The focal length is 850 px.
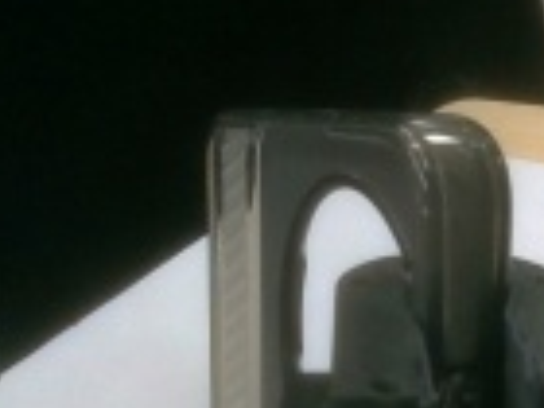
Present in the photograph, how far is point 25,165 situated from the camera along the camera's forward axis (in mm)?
1232

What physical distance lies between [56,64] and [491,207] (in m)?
1.214

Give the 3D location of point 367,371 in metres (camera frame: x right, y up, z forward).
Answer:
(0.009, -0.016, 0.079)

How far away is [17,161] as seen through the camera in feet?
4.024

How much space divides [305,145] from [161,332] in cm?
38.4

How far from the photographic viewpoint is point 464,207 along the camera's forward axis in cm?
9.3

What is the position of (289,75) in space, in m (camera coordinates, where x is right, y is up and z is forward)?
(0.034, 0.218, 1.480)

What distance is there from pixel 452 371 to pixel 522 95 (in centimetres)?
148.7

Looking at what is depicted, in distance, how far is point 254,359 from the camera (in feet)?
0.408

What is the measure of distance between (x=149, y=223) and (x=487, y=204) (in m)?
1.282

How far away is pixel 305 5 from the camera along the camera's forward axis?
1476 mm

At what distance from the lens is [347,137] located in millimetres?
104

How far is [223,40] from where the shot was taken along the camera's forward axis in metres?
1.396

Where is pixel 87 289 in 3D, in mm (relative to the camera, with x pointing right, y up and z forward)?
(-275, -132, 1310)

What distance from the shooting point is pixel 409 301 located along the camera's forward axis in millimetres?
94

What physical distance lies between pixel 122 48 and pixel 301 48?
0.331 meters

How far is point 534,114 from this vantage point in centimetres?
58.3
